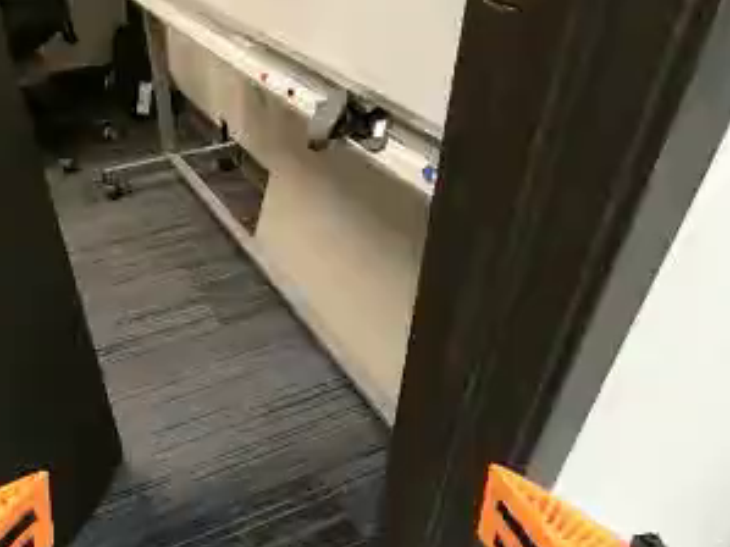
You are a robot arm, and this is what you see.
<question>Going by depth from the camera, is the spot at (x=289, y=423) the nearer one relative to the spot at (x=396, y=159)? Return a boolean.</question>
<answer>false</answer>
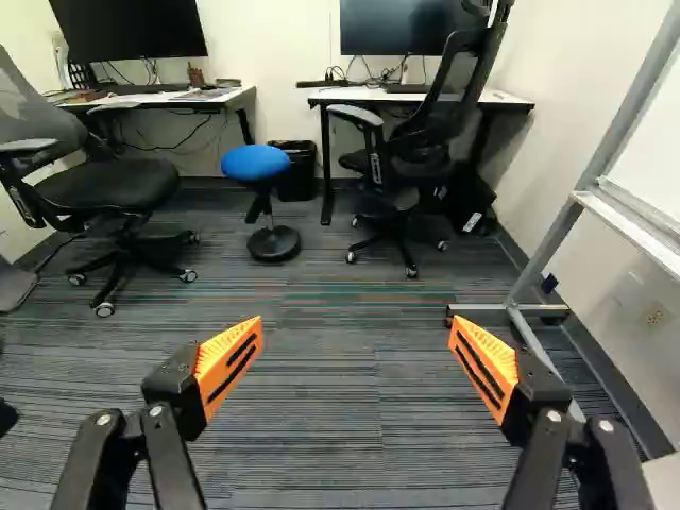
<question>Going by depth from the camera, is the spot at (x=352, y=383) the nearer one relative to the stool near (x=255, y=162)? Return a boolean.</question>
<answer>true</answer>
